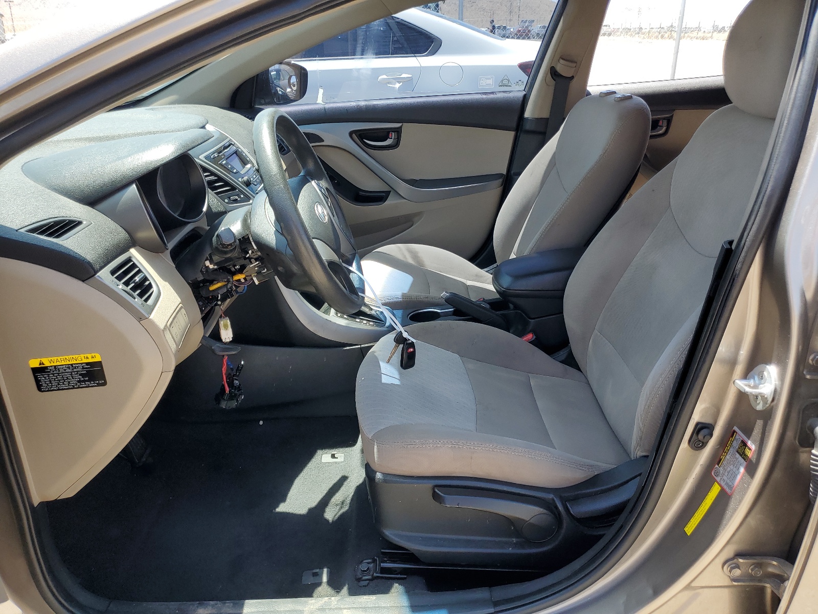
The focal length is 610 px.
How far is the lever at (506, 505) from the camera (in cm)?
98.4
